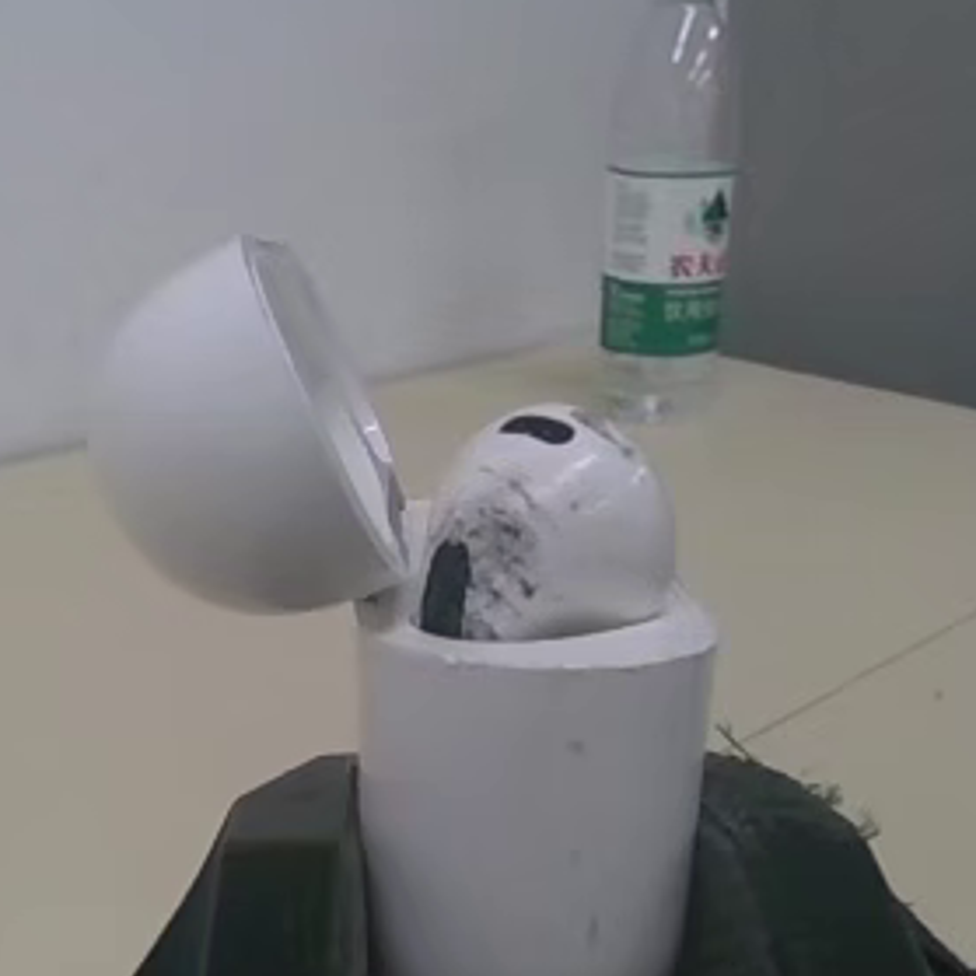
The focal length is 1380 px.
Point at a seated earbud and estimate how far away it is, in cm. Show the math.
Location: (540, 519)
Edges: (428, 522), (673, 522)
Span in pixels = 673 - 428 = 245 px
Actual span: about 1.4 cm
Distance = focal length * actual span / span in pixels = 1380 * 1.4 / 245 = 7.9 cm
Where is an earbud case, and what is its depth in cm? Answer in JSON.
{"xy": [533, 837], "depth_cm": 7.5}
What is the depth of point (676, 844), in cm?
7.9
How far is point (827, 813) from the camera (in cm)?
8.0
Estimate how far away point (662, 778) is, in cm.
7.6
